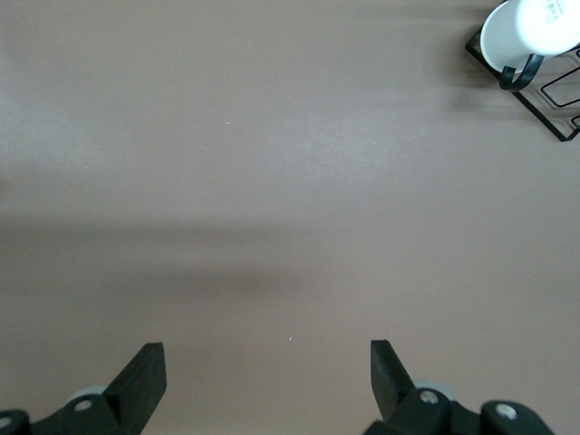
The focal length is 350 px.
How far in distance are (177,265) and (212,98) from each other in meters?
0.278

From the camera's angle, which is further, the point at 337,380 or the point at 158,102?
the point at 337,380

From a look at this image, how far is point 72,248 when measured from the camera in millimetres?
580

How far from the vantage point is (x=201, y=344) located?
0.601 metres

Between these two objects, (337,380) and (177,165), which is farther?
(337,380)

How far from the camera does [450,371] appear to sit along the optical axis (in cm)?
60.7

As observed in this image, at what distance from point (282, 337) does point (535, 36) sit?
0.548 m

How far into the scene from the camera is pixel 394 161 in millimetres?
561

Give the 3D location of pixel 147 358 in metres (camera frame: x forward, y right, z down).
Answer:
(0.133, -0.055, 0.053)

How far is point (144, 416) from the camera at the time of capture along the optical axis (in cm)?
12.9

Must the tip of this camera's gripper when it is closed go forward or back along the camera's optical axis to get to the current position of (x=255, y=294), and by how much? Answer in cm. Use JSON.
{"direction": "forward", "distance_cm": 42.6}

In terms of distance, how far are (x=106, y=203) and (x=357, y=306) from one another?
450mm

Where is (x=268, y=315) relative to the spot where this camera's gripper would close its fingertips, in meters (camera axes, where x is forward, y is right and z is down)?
(0.431, -0.029, 0.105)

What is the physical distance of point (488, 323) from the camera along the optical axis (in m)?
0.596

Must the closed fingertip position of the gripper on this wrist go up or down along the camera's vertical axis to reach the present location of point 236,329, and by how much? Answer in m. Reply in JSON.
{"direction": "down", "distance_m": 0.129}

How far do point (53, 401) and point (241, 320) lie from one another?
1.202ft

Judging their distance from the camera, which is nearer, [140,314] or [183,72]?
[183,72]

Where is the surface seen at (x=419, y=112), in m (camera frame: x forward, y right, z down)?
(0.551, 0.200, -0.168)

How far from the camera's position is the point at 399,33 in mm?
536

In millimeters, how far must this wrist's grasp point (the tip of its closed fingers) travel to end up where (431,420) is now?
85

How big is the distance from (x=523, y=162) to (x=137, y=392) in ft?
2.072

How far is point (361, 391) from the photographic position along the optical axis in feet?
2.011

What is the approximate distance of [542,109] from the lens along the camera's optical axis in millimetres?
549

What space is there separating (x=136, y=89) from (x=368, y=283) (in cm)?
48.7

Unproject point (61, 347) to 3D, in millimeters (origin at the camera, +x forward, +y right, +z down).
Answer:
(602, -400, 223)
